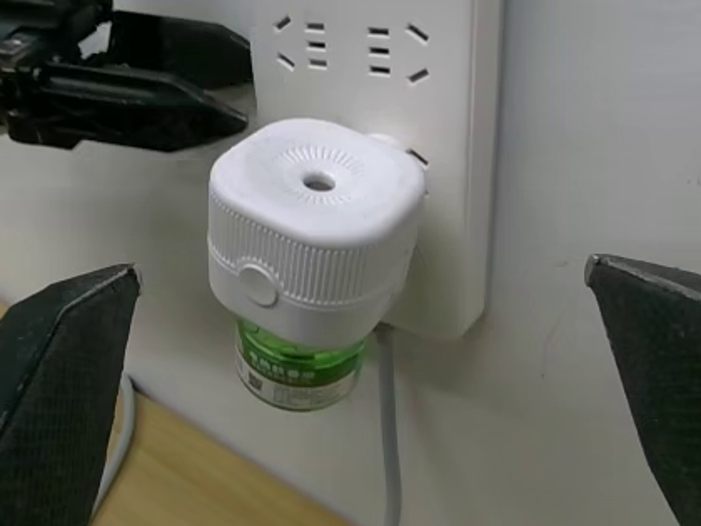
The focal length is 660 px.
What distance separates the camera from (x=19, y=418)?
2.48 inches

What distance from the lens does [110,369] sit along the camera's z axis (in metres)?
0.091

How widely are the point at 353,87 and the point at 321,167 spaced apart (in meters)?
0.049

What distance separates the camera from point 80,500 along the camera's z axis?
7.7 cm

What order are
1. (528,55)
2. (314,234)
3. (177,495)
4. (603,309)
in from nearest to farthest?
(603,309), (314,234), (528,55), (177,495)

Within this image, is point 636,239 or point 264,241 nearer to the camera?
point 264,241

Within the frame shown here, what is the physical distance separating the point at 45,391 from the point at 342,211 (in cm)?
12.0

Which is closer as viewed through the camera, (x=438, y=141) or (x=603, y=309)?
(x=603, y=309)

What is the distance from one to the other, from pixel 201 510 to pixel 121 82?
0.261 metres

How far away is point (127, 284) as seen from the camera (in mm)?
99

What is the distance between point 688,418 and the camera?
0.269ft

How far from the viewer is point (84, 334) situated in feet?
0.265

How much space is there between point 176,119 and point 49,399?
0.165m

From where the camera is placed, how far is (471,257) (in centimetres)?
24.9

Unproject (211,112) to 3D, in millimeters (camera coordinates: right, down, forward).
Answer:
(-49, -52, 220)

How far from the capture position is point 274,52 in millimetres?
239

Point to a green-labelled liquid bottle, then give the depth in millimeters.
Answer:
(301,373), 212 millimeters

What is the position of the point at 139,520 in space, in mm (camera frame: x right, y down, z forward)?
(-122, 148, 375)
